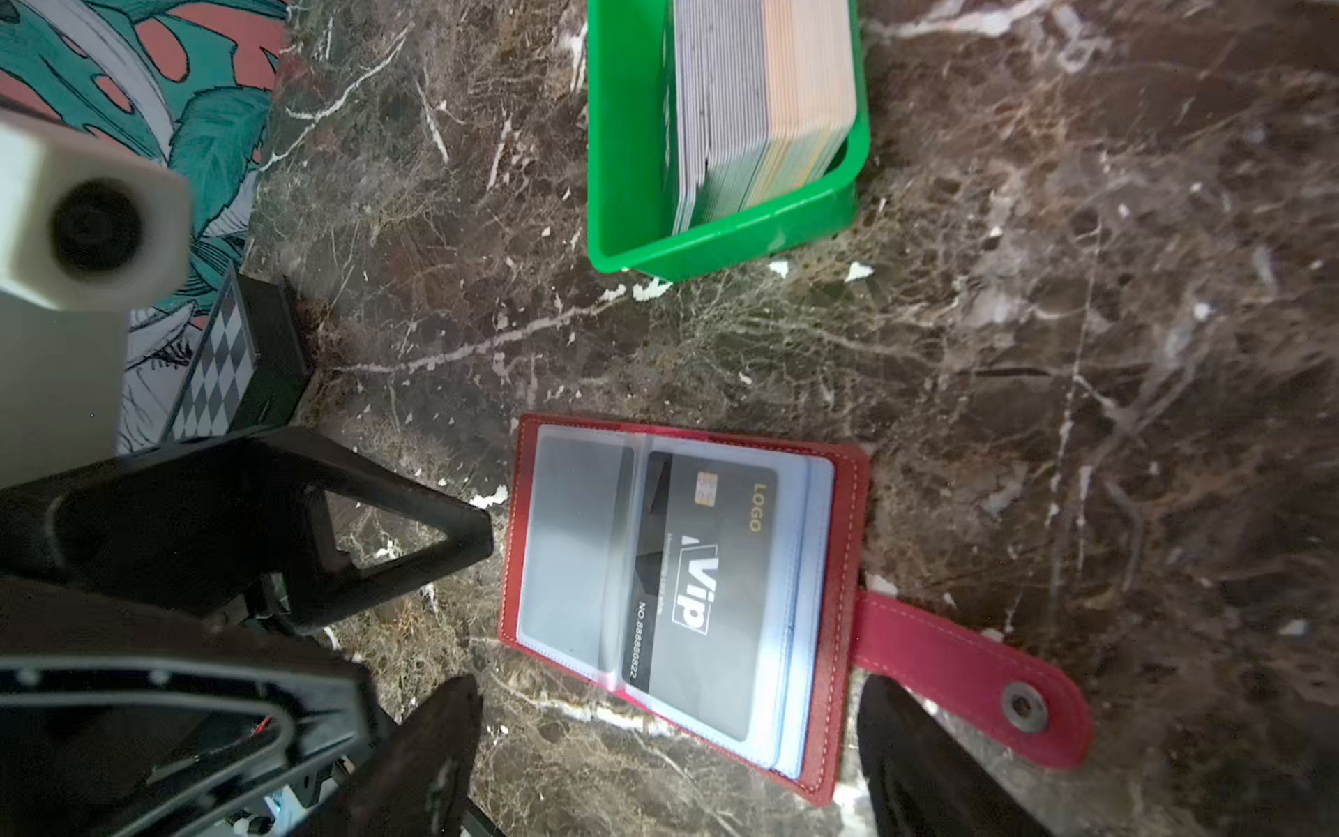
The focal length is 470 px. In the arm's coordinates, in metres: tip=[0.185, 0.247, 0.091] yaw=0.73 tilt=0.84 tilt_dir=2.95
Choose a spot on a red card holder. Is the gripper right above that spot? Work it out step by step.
Red card holder: pixel (816, 782)
Where the gripper would land: (779, 633)
Error right in the image ≈ 0.008 m
Error up in the image ≈ -0.041 m
Image right, in the arm's axes = (cos(yaw), sin(yaw)) = (cos(0.73), sin(0.73)) = (0.745, 0.667)
Image up, in the arm's axes = (-sin(yaw), cos(yaw)) = (-0.667, 0.745)
Move = error right · image right + error up · image up = 0.008 · (0.745, 0.667) + (-0.041) · (-0.667, 0.745) = (0.033, -0.025) m
New position = tip + move = (0.185, 0.247) + (0.033, -0.025) = (0.218, 0.222) m
Distance to move = √(0.033² + (-0.025)²) = 0.041 m
Lined up (within 0.02 m)? 0.041 ≥ 0.02, so no
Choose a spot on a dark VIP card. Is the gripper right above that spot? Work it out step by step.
Dark VIP card: pixel (708, 507)
Where the gripper would land: (779, 633)
Error right in the image ≈ -0.024 m
Error up in the image ≈ 0.038 m
Image right, in the arm's axes = (cos(yaw), sin(yaw)) = (cos(0.73), sin(0.73)) = (0.745, 0.667)
Image up, in the arm's axes = (-sin(yaw), cos(yaw)) = (-0.667, 0.745)
Move = error right · image right + error up · image up = -0.024 · (0.745, 0.667) + 0.038 · (-0.667, 0.745) = (-0.043, 0.012) m
New position = tip + move = (0.185, 0.247) + (-0.043, 0.012) = (0.142, 0.259) m
Distance to move = √((-0.043)² + 0.012²) = 0.045 m
Lined up (within 0.02 m)? 0.045 ≥ 0.02, so no
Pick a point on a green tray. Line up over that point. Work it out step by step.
Green tray: pixel (621, 50)
Where the gripper would land: (779, 633)
Error right in the image ≈ -0.045 m
Error up in the image ≈ 0.206 m
Image right, in the arm's axes = (cos(yaw), sin(yaw)) = (cos(0.73), sin(0.73)) = (0.745, 0.667)
Image up, in the arm's axes = (-sin(yaw), cos(yaw)) = (-0.667, 0.745)
Move = error right · image right + error up · image up = -0.045 · (0.745, 0.667) + 0.206 · (-0.667, 0.745) = (-0.171, 0.123) m
New position = tip + move = (0.185, 0.247) + (-0.171, 0.123) = (0.014, 0.370) m
Distance to move = √((-0.171)² + 0.123²) = 0.211 m
Already lined up (within 0.02 m)? 0.211 ≥ 0.02, so no
